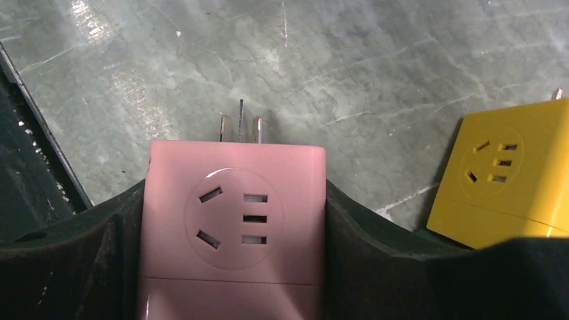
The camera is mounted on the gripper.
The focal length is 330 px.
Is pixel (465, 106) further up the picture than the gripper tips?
yes
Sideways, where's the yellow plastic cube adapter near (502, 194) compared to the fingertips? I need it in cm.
9.7 centimeters right
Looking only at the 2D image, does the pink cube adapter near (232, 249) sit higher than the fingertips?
no
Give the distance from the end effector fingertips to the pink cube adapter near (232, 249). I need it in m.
0.052 meters
